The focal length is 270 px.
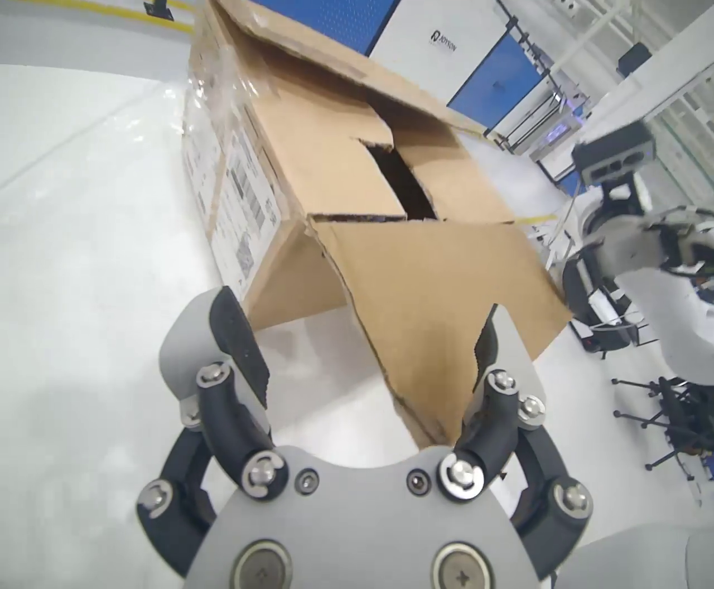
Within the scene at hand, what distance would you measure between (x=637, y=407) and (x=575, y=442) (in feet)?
4.843

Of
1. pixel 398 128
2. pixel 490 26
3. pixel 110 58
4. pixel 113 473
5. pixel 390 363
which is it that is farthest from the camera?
pixel 490 26

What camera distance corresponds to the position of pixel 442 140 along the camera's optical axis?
0.344m

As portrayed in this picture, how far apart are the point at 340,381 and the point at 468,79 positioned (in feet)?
12.265

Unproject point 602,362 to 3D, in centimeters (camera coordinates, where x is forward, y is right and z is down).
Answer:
(246.2, 229.2, 66.5)

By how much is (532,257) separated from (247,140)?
286 millimetres

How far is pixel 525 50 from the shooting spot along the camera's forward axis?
273.2 centimetres

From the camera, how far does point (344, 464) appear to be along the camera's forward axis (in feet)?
0.804

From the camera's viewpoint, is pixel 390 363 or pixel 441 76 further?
pixel 441 76

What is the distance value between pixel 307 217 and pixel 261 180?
0.158 ft

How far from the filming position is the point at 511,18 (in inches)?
87.19

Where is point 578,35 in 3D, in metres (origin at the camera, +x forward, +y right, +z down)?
(3.978, 3.634, -4.415)

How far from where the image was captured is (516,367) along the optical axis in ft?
0.308

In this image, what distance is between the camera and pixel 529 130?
4246 mm

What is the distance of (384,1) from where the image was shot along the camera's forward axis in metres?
1.782

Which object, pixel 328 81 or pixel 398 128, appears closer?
pixel 328 81

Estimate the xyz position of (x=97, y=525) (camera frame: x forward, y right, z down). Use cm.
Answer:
(14.4, -16.4, 14.1)

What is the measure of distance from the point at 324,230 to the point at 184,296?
0.179 metres

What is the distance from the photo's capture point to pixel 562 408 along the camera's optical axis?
5.961 feet

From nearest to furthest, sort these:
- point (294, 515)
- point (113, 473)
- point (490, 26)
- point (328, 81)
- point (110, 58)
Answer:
point (294, 515) → point (113, 473) → point (328, 81) → point (110, 58) → point (490, 26)

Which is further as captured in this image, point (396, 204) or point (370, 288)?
point (396, 204)

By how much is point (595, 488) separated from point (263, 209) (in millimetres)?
2517

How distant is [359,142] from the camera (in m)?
0.191
